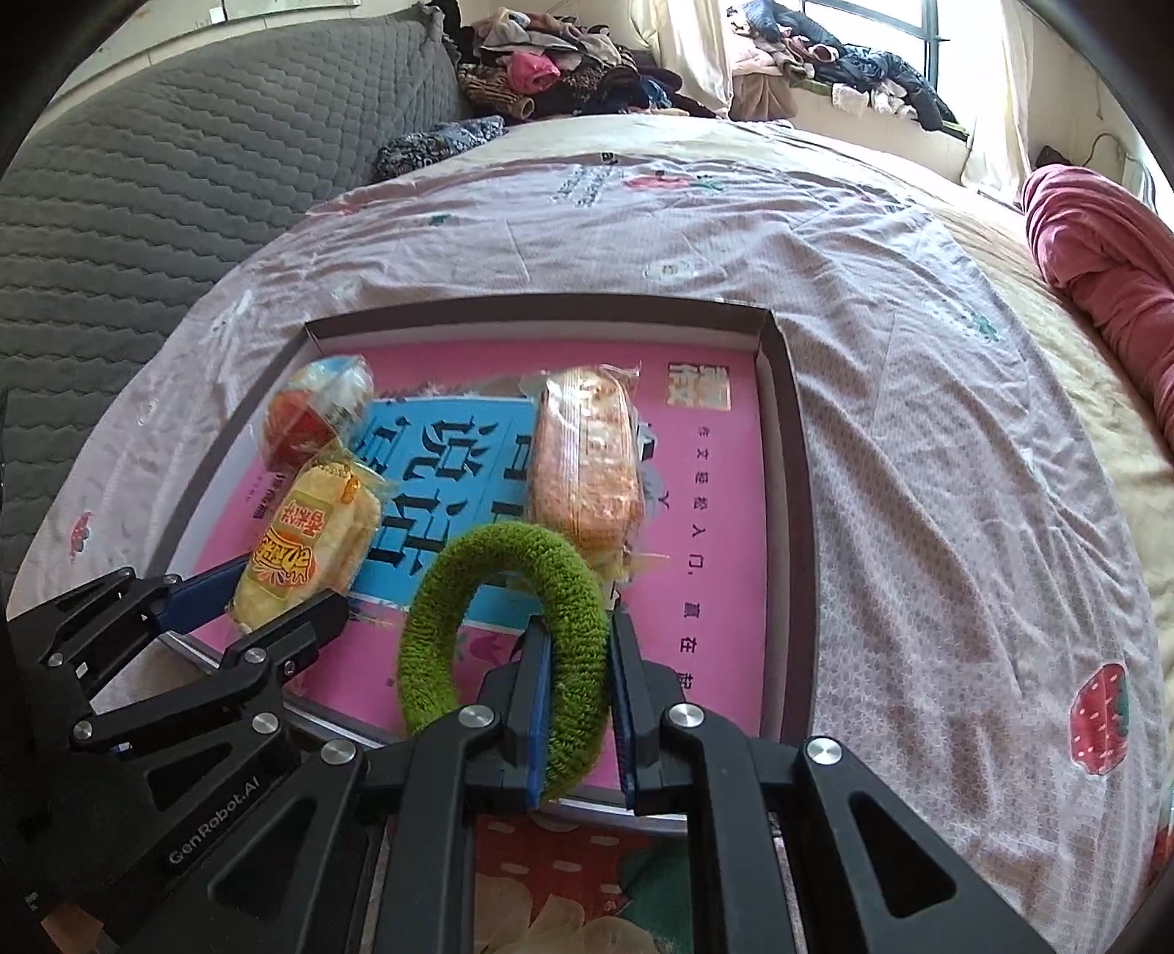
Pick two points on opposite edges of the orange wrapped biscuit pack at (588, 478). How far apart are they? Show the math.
Real size ≈ 4.0 cm
Endpoints: (528, 478), (640, 478)
Size in pixels = 640 - 528 = 112 px
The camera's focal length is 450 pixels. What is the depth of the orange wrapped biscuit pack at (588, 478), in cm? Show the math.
Depth = focal length * real size / size in pixels = 450 * 4.0 / 112 = 16.1 cm
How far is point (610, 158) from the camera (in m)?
0.487
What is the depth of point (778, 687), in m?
0.127
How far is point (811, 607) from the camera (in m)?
0.122
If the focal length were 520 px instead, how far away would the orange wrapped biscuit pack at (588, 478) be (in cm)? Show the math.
Depth = focal length * real size / size in pixels = 520 * 4.0 / 112 = 18.6 cm
